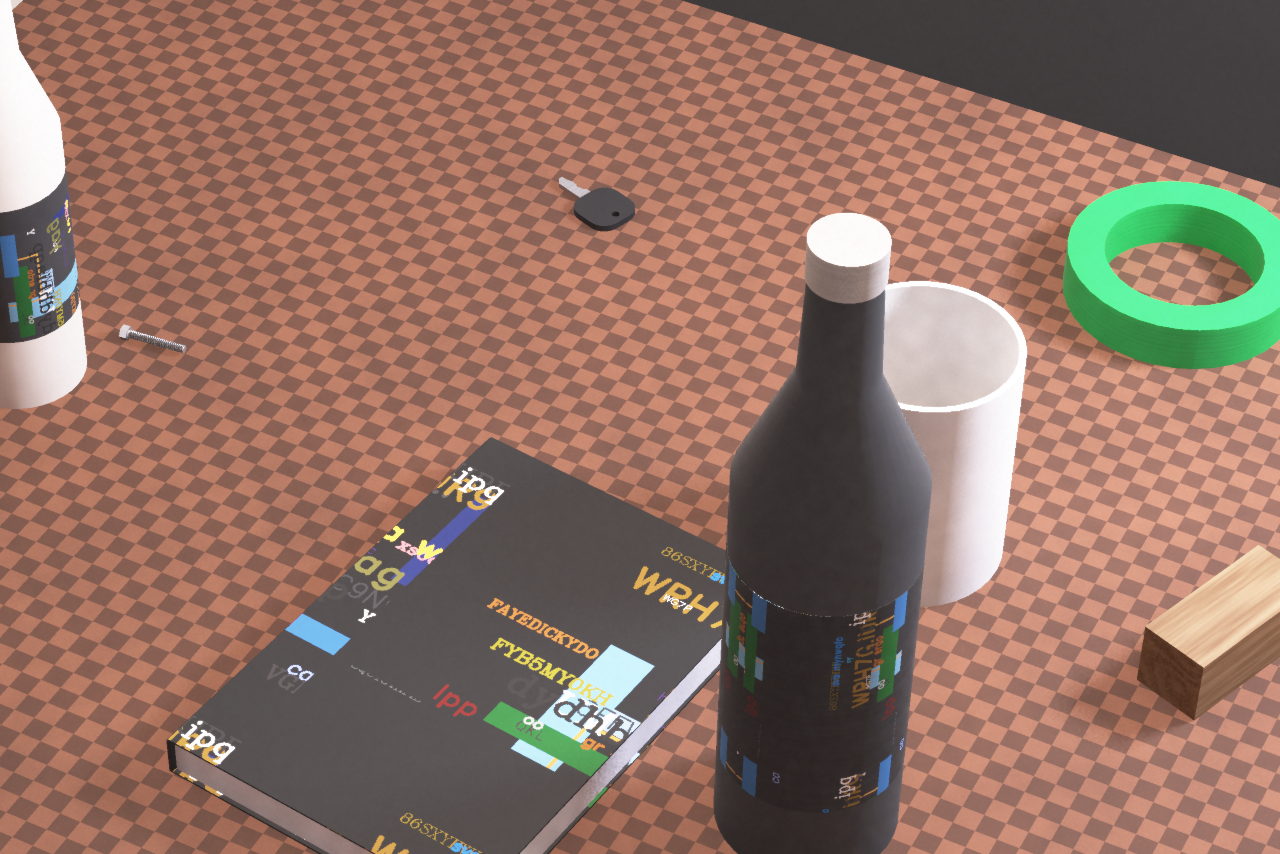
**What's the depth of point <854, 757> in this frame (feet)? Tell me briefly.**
Roughly 4.6 feet from the viewpoint.

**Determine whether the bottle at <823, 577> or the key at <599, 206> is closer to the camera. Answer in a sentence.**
The bottle sits closer.

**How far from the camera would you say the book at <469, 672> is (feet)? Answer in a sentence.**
Its depth is about 4.9 feet.

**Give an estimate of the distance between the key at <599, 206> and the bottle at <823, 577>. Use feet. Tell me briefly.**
Looks like 1.5 feet.

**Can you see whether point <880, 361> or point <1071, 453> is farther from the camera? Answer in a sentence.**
It's point <1071, 453>.

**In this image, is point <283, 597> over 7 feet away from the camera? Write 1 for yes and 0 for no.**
0

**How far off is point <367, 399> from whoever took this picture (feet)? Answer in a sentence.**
It's 5.4 feet away.

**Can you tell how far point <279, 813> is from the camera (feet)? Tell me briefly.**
Somewhere near 4.8 feet.

